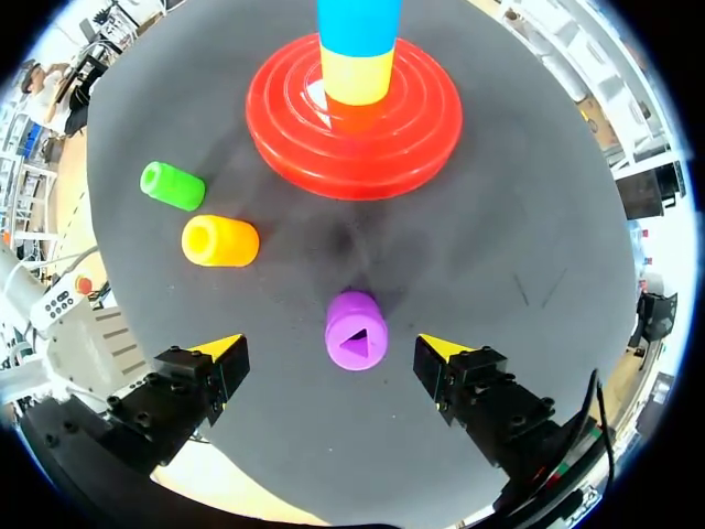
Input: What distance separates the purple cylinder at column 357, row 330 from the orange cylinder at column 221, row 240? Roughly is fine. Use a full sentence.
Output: The purple cylinder at column 357, row 330 and the orange cylinder at column 221, row 240 sit about 3 in from each other.
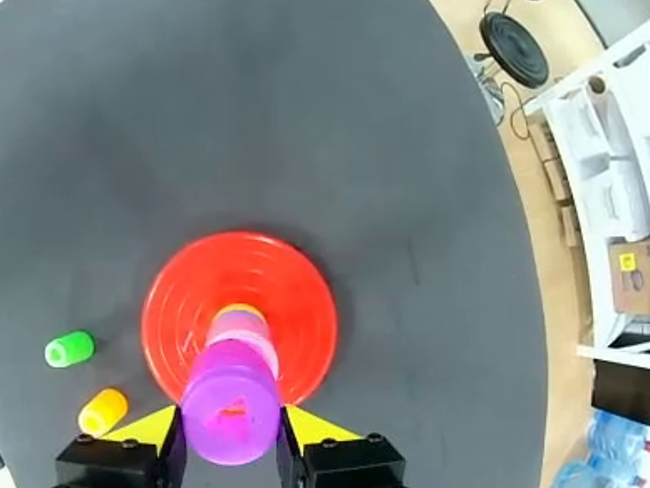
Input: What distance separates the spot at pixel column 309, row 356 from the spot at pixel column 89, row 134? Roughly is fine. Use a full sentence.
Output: The spot at pixel column 309, row 356 and the spot at pixel column 89, row 134 sit about 12 in from each other.
